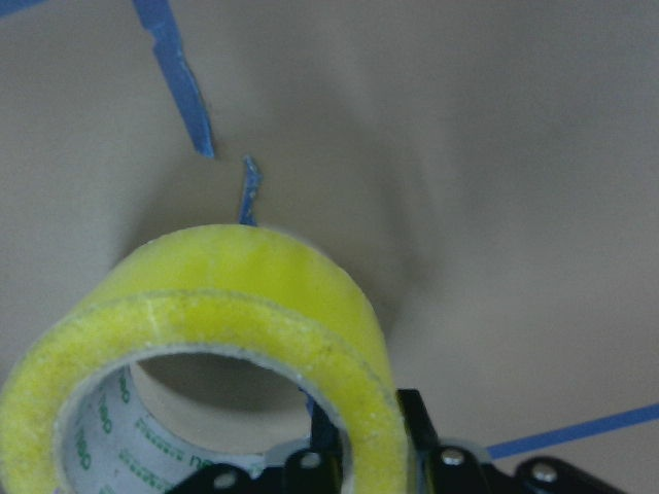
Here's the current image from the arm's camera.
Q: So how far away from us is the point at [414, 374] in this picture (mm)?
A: Around 207 mm
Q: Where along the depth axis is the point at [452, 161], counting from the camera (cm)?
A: Around 16.6 cm
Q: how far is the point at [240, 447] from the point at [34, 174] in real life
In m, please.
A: Around 0.145 m
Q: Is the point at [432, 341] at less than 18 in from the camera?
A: Yes
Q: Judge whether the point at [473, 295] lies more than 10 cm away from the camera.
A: Yes
